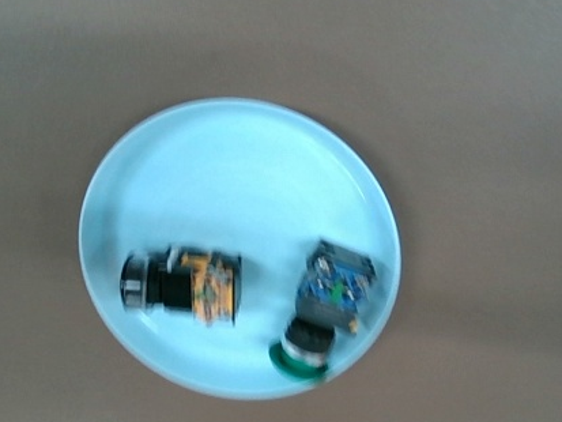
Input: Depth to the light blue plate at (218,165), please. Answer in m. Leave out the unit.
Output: 0.298
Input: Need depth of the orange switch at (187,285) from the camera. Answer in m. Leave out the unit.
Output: 0.293
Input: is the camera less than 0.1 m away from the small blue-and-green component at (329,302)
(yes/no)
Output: No
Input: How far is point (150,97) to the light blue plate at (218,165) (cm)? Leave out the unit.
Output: 5.2
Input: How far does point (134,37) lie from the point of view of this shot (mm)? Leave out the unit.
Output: 281
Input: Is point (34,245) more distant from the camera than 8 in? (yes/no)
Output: Yes
